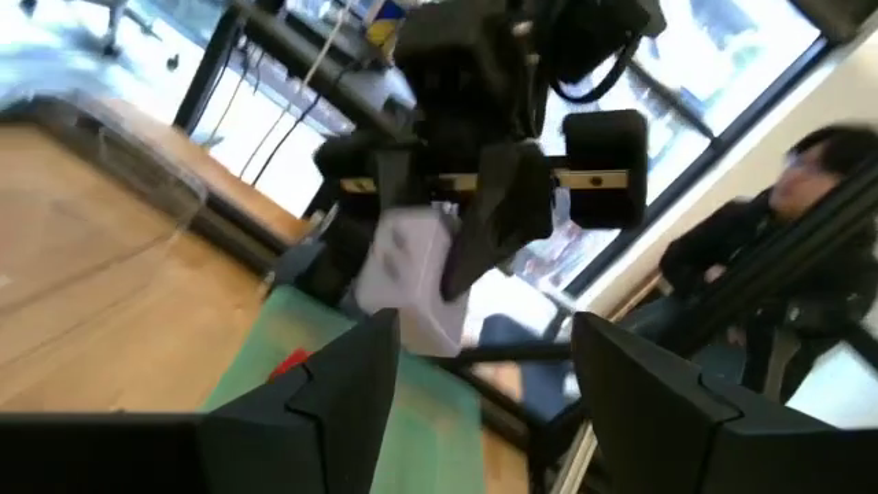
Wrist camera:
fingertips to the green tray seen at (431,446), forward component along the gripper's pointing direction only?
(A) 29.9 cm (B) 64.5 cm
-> A
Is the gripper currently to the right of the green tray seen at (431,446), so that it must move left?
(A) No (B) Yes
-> B
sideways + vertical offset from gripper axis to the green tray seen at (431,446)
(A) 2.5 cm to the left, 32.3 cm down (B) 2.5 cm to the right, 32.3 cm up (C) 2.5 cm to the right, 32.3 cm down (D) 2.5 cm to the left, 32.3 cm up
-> A
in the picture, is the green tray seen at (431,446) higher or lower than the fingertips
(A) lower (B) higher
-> A
